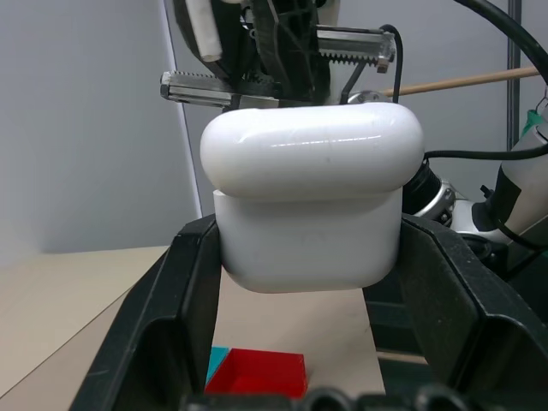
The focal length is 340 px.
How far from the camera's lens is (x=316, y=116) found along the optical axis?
7.2 cm

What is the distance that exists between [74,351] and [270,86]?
40.9 centimetres

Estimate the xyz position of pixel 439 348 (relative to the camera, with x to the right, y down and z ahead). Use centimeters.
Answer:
(3.4, 2.9, 6.9)

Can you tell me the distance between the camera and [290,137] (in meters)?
0.070

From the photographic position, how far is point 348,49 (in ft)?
0.450

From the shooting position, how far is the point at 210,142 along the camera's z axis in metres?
0.073

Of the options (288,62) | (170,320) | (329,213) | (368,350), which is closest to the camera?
(170,320)

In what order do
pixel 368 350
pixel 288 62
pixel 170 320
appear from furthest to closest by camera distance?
pixel 368 350 → pixel 288 62 → pixel 170 320

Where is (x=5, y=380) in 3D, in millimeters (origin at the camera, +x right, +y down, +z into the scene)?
(-286, 185, 355)

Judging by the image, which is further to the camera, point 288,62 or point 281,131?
point 288,62

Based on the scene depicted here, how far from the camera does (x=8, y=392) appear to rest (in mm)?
337

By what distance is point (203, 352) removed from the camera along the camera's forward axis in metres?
0.072

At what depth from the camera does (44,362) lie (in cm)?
38.3

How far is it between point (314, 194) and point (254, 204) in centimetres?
1.6

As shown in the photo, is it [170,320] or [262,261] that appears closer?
[170,320]

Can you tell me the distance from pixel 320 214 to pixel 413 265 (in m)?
0.027

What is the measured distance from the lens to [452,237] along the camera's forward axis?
7.7 cm

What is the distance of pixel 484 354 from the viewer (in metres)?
0.061

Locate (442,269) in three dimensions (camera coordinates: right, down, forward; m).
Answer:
(0.035, 0.013, 0.069)

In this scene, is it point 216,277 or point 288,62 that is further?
point 288,62

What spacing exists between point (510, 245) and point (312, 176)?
316 millimetres

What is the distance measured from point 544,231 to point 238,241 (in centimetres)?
31.4

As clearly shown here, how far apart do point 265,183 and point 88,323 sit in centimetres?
49.2
